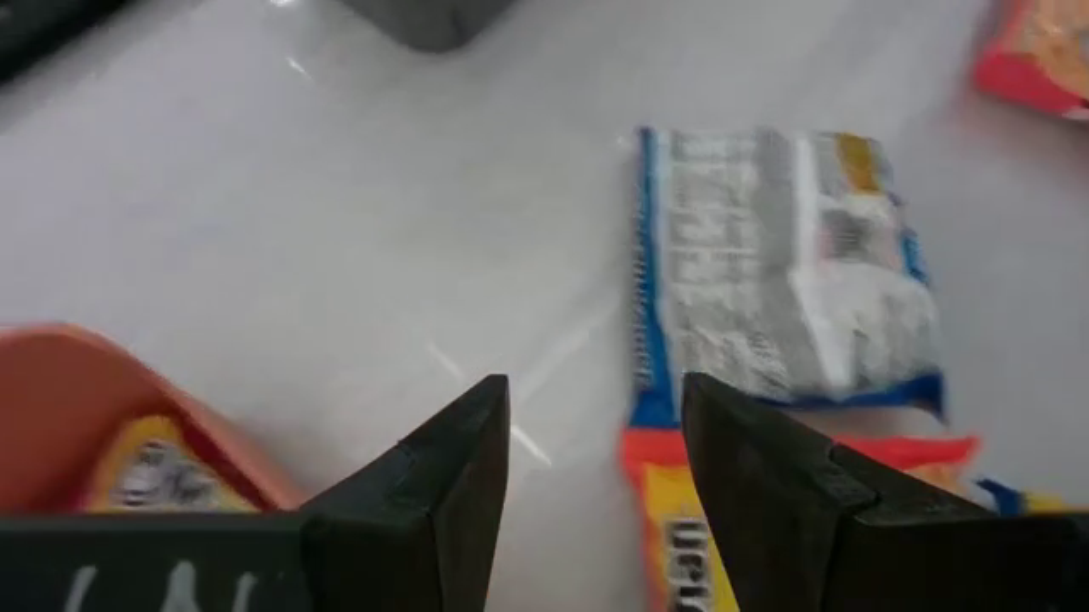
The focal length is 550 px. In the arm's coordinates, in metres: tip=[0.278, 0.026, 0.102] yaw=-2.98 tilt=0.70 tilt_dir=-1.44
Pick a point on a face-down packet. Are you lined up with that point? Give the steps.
Face-down packet: pixel (783, 271)
Spot straight below the gripper: (569, 457)
Offset right in the picture ≈ 0.076 m
Offset up in the picture ≈ 0.063 m
Picture right, in the arm's axes = (cos(yaw), sin(yaw)) = (cos(-2.98), sin(-2.98)) = (-0.987, -0.161)
Picture up, in the arm's axes = (-sin(yaw), cos(yaw)) = (0.161, -0.987)
Move = offset right * picture right + offset up * picture up = 0.076 * (-0.987, -0.161) + 0.063 * (0.161, -0.987) = (-0.065, -0.074) m
New position = tip + move = (0.278, 0.026) + (-0.065, -0.074) = (0.213, -0.048) m
Distance to move = sqrt((-0.065)^2 + (-0.074)^2) = 0.098 m
Lined up (within 0.02 m)? 0.098 >= 0.02, so no
